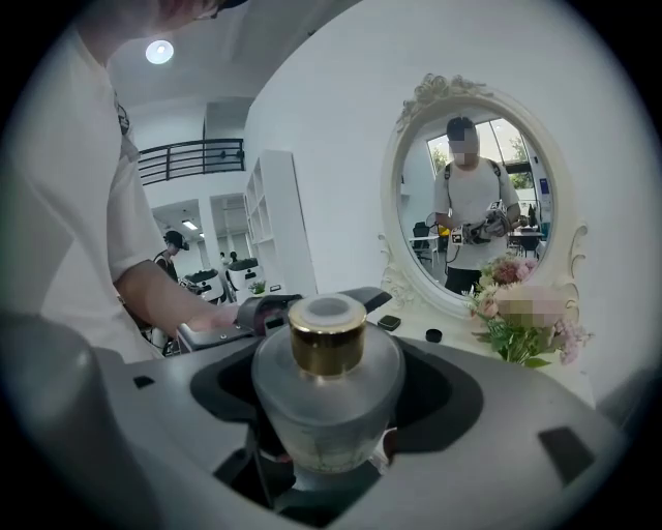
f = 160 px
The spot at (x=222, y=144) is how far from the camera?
About 2.37 m
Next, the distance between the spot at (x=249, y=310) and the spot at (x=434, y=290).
About 0.51 m
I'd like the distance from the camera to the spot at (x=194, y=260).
About 2.94 m
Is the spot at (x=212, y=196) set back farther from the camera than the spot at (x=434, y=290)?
Yes
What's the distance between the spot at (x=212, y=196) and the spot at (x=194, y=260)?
About 1.64 m
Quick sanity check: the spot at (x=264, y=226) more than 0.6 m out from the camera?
Yes
